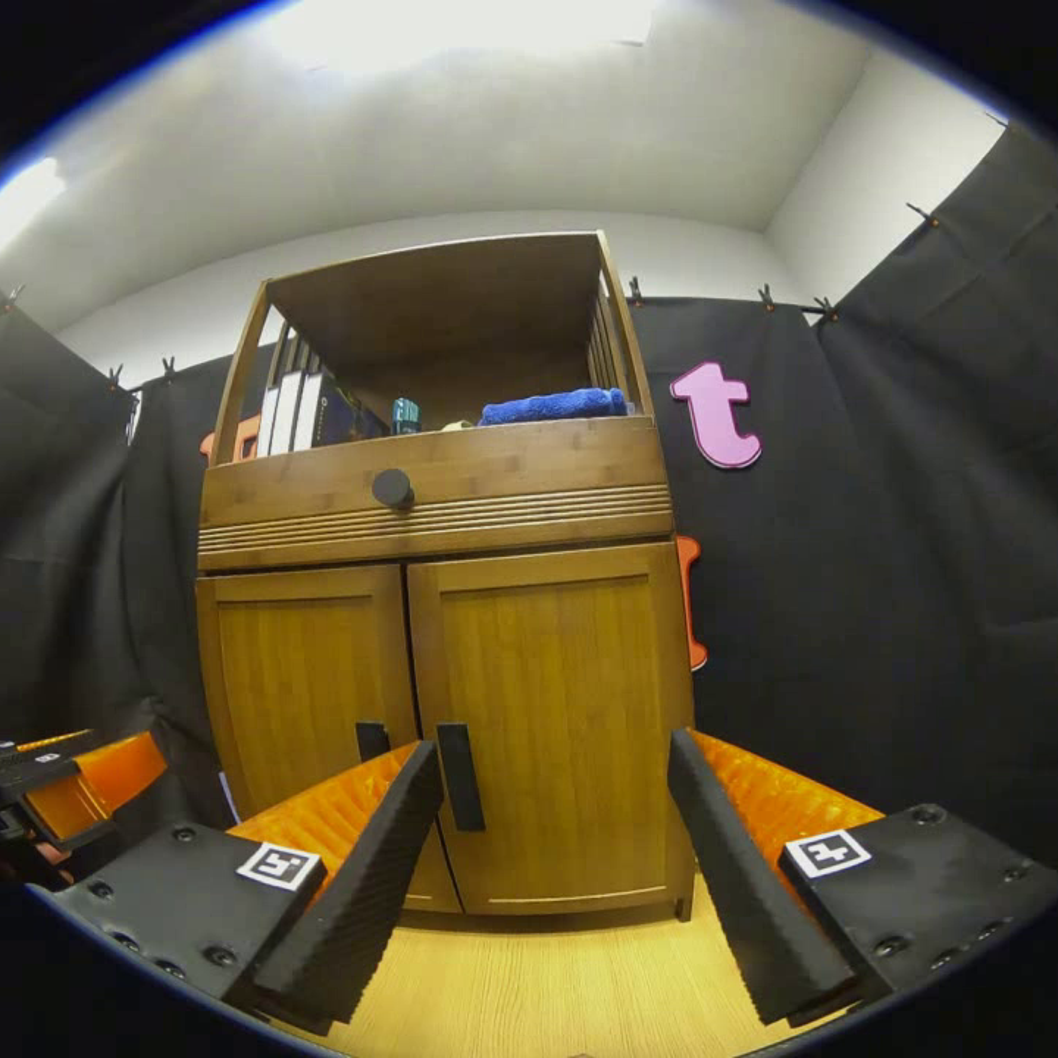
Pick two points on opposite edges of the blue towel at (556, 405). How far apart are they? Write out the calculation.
True size ≈ 17.7 cm
Edges: (483, 411), (623, 400)
Apparent size = √((623 − 483)² + (411 − 400)²) = 140 px
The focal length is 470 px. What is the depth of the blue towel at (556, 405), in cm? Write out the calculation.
Depth = focal length × true size / apparent size = 470 × 17.7 / 140 = 59.4 cm
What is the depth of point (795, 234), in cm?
190.8
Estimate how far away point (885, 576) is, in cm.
93.5
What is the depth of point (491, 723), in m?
0.442
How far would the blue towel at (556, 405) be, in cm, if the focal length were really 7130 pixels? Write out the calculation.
Depth = focal length × true size / apparent size = 7130 × 17.7 / 140 = 901.4 cm
